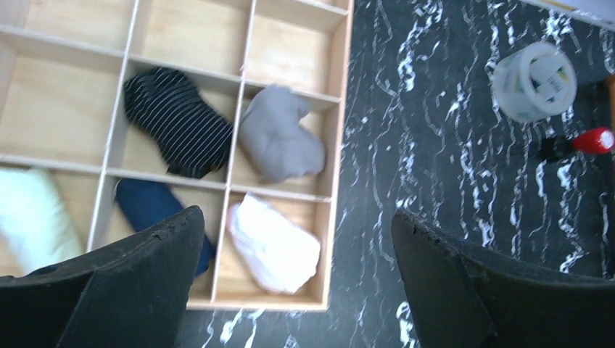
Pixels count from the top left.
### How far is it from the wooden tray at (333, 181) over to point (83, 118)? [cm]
26.2 centimeters

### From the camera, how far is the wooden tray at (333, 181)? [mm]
334 millimeters

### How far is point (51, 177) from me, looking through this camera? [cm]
27.6 centimeters

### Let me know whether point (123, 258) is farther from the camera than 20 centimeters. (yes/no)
no

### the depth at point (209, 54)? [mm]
356 millimeters

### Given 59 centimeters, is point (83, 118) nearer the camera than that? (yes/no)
yes

